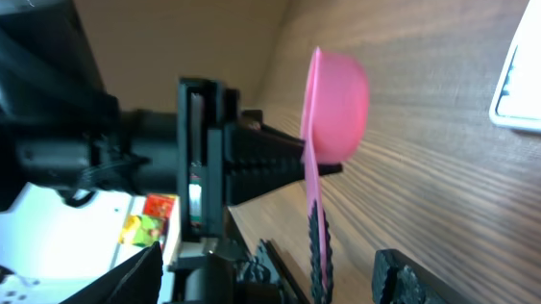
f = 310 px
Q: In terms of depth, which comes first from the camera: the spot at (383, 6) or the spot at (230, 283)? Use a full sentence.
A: Of the spot at (383, 6) and the spot at (230, 283), the camera is closer to the spot at (230, 283).
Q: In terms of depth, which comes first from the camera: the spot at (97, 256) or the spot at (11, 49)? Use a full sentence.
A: Of the spot at (97, 256) and the spot at (11, 49), the camera is closer to the spot at (11, 49).
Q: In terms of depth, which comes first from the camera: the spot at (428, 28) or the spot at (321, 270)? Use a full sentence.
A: Of the spot at (428, 28) and the spot at (321, 270), the camera is closer to the spot at (321, 270).
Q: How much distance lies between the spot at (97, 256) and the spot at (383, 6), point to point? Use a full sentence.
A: The Euclidean distance from the spot at (97, 256) to the spot at (383, 6) measures 2389 mm.
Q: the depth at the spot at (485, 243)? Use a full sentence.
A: The picture puts the spot at (485, 243) at a depth of 228 mm.
